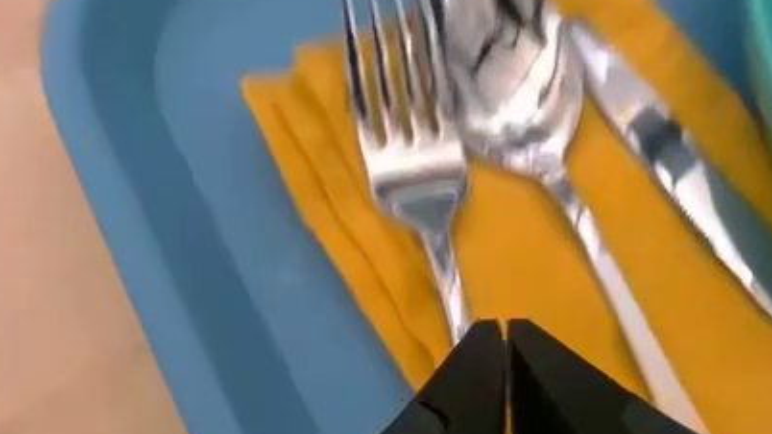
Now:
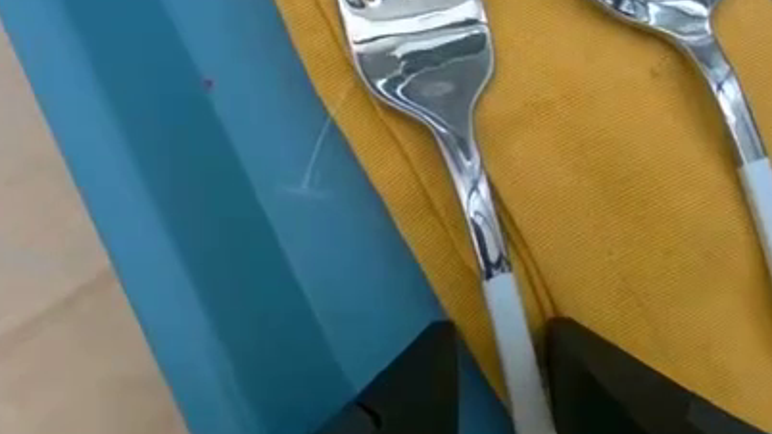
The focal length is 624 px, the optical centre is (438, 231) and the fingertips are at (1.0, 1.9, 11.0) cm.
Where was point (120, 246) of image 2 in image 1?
[152, 317]
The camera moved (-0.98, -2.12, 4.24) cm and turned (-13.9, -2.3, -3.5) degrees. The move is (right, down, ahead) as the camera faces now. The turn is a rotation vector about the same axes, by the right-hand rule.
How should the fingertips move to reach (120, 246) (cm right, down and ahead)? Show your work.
In image 1: (152, 317)
Lens distortion: small
With the camera's turn undone = (152, 317) rotated by (13.9, 2.3, 3.5) degrees = (182, 148)
Shift in y = 148 - 246 = -98 px
Pixels from centre = 148 - 231 = -83 px
Depth = (focal length * move down - pixels from centre * move ahead) / shift = (624 * (-2.12) - (-83) * 4.24) / (-98) = (-1322.88 - (-351.92)) / (-98) = -970.96 / (-98) = 9.9 cm
Right of the camera = (x - centre x) * depth / focal length = (120 - 438) * 9.9 / 624 = -5.0 cm
Down from the camera = (y - centre y) * depth / focal length = (246 - 231) * 9.9 / 624 = 0.2 cm
Offset = (right, down, depth) - fingertips = (-5.0, 0.2, 9.9) - (1.0, 1.9, 11.0) = (-6.0, -1.7, -1.1) cm
Between the fingers? no
